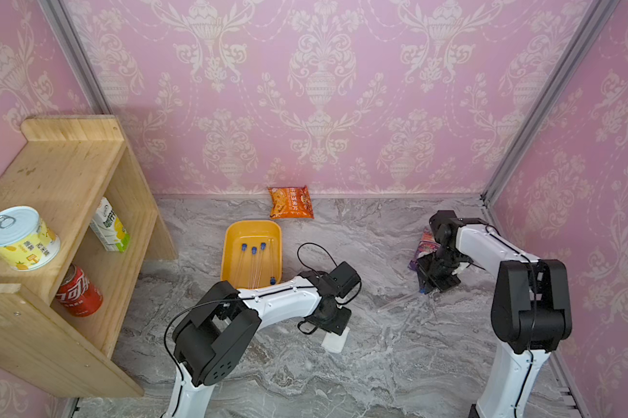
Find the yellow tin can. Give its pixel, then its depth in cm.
(39, 245), 52.7 cm
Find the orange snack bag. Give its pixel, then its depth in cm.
(294, 201), 116.6 cm
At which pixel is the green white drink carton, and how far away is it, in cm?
(114, 237), 78.7 cm
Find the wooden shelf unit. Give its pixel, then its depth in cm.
(39, 279), 53.1 cm
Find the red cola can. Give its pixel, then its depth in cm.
(75, 293), 66.2 cm
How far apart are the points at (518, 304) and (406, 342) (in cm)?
41.0
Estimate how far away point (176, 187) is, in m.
1.248
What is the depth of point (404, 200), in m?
1.229
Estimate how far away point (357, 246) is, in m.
1.103
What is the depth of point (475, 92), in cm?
96.7
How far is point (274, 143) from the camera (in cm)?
109.5
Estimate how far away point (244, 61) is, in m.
0.904
